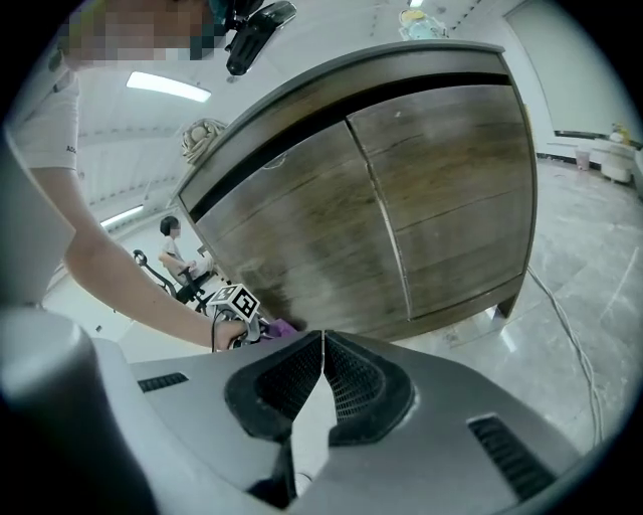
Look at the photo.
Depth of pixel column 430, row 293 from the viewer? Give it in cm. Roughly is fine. ~30 cm
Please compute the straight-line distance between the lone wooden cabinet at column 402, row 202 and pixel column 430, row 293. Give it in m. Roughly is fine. ~0.22 m
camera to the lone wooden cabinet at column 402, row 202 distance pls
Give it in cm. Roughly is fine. ~22 cm
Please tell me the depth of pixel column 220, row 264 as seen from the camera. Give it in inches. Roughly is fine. ~13 in
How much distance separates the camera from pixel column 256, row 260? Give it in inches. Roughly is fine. ~12 in
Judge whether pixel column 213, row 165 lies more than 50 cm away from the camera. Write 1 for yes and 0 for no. 0
